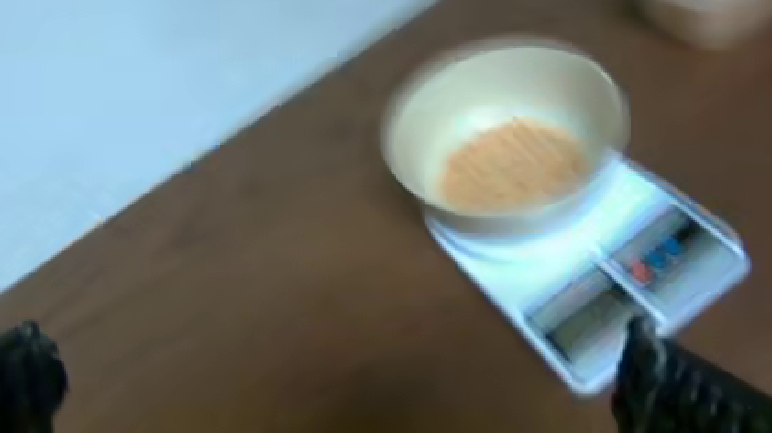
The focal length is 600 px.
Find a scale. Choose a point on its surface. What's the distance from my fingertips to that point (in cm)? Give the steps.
Where the fingertips would meet: pixel (336, 363), depth ≈ 9.5 cm
Scale: pixel (644, 255), depth ≈ 41.3 cm
Ahead = object depth - fingertip depth = 41.3 - 9.5 = 31.8 cm
Right of the fingertips ≈ 21.1 cm
Down from the fingertips ≈ 3.9 cm
Straight-line distance = sqrt(ahead^2 + right^2 + down^2) = sqrt(31.8^2 + 21.1^2 + 3.9^2) = 38.4 cm
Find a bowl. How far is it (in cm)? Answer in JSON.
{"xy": [514, 77], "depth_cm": 49.4}
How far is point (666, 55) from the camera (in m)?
0.55
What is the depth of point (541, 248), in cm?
43.8
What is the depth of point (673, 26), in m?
0.54
